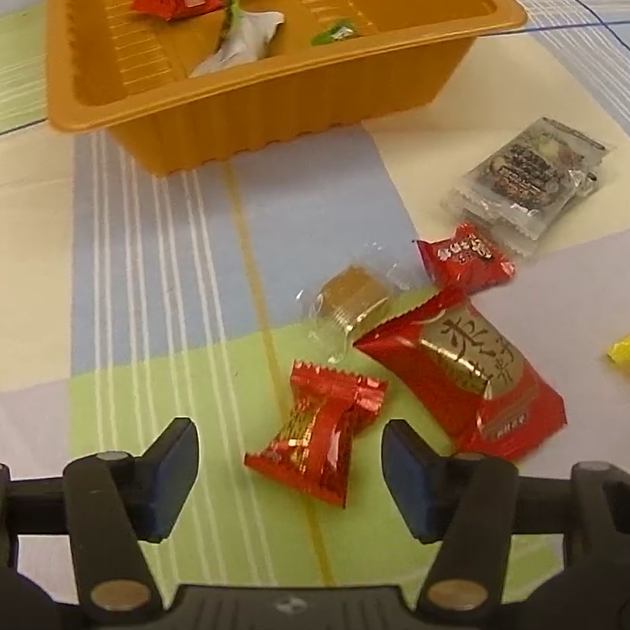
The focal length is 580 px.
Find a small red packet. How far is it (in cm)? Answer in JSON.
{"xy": [469, 264], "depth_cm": 20.7}
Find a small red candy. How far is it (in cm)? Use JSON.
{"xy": [465, 372], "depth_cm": 16.7}
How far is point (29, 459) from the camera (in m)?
0.188
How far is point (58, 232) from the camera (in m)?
0.251
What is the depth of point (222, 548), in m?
0.169
